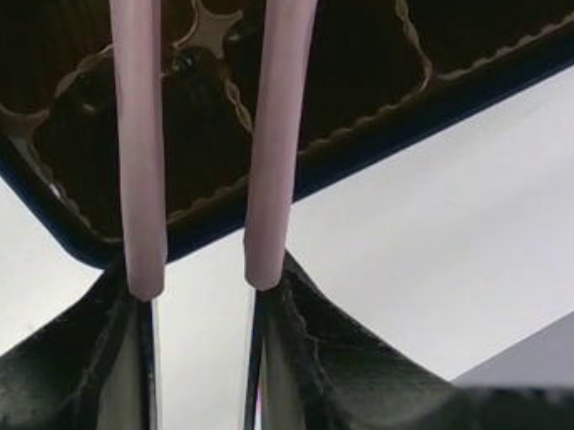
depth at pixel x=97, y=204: 6 inches.
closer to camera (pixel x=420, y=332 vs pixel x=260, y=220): Pixel x=260, y=220.
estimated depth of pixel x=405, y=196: 11 inches.
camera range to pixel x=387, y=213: 11 inches.
